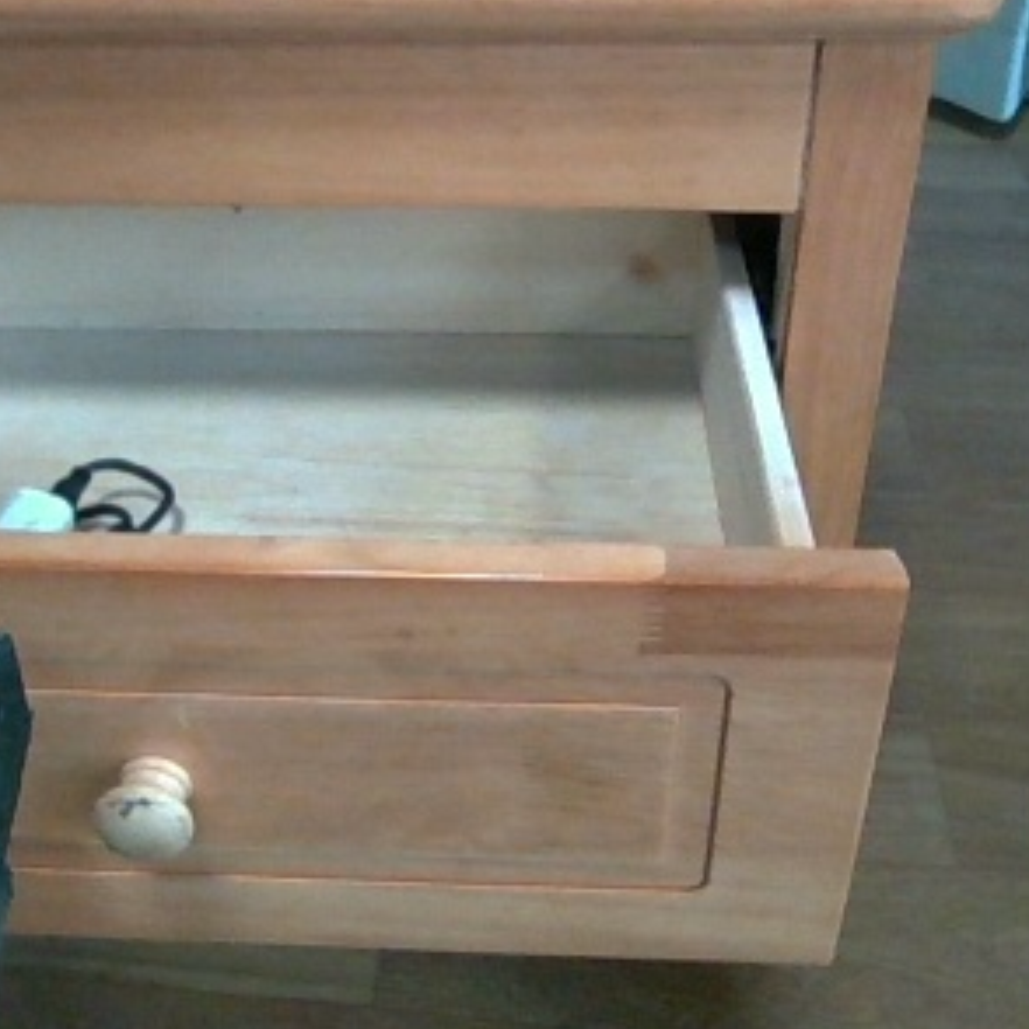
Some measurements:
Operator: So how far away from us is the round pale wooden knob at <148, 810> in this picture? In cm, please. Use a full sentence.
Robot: From the lens, the round pale wooden knob at <148, 810> is about 34.3 centimeters away.
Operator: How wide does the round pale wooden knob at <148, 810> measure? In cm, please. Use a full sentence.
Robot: Edge to edge, the round pale wooden knob at <148, 810> spans 2.3 centimeters.
